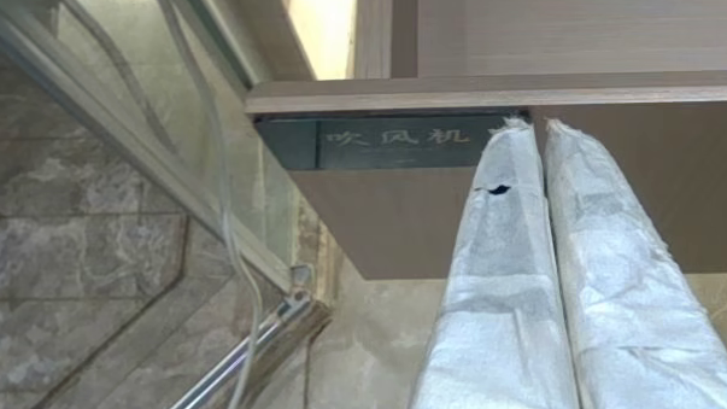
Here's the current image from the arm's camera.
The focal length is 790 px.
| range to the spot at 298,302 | 0.643 meters |
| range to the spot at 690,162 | 0.293 meters |
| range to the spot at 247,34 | 0.569 meters |
